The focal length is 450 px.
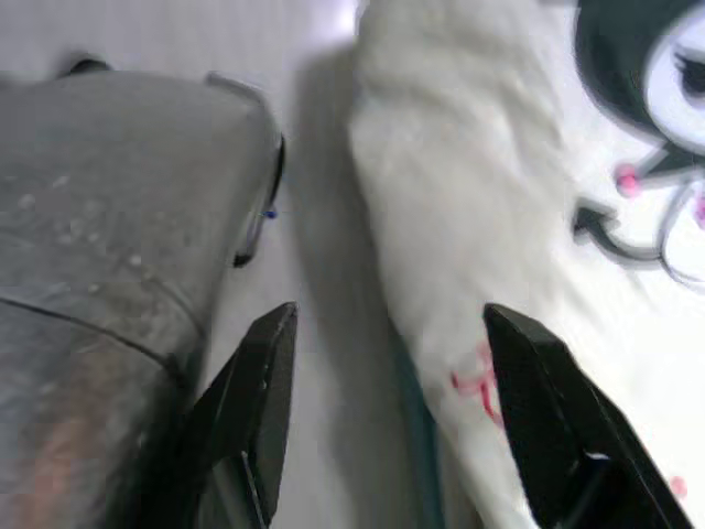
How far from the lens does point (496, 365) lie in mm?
110

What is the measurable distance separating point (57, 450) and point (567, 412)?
8.0 centimetres

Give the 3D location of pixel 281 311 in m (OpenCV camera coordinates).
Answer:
(-0.018, 0.013, 0.106)

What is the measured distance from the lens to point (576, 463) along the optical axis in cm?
6.9

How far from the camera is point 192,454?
0.221 ft

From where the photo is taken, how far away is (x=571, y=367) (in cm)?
8.3

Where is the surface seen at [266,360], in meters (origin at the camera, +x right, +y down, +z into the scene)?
(-0.017, 0.019, 0.083)

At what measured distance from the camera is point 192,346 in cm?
9.5

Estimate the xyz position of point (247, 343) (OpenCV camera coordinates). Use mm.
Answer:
(-21, 17, 88)

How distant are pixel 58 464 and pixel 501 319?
0.290 feet

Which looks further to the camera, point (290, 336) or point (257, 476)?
point (290, 336)

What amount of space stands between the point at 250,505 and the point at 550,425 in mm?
53

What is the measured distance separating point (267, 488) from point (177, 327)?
3.7 centimetres

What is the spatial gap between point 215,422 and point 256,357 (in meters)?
0.015

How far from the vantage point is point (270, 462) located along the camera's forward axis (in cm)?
8.0

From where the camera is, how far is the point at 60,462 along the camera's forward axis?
65 millimetres

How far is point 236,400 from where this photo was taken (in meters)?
0.075

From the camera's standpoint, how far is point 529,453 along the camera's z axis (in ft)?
0.286

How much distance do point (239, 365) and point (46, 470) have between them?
1.25 inches

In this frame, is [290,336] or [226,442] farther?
[290,336]
